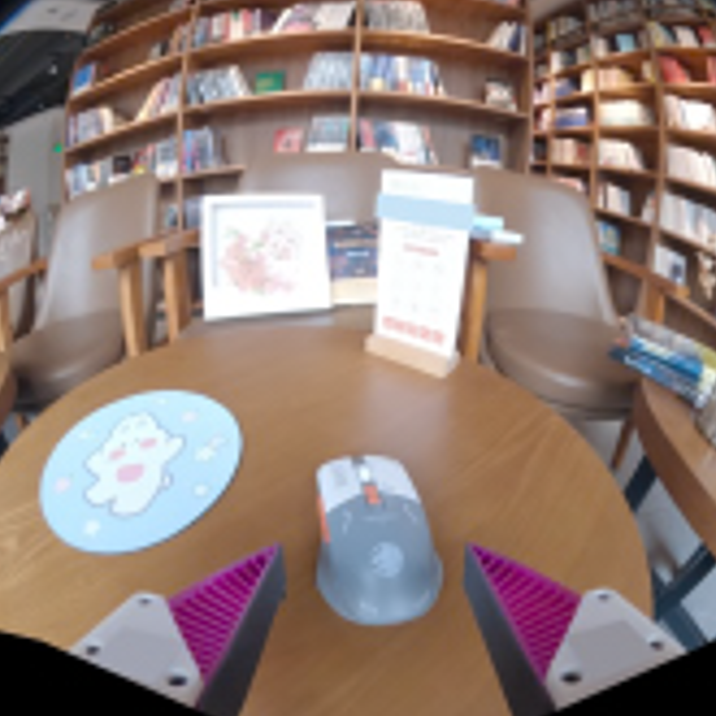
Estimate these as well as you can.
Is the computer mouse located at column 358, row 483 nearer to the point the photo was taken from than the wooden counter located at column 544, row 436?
yes
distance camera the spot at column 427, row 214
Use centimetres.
36.8
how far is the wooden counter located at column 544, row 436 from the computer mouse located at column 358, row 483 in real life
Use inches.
7.9
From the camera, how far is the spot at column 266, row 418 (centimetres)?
33.5
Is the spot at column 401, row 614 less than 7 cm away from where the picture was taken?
no
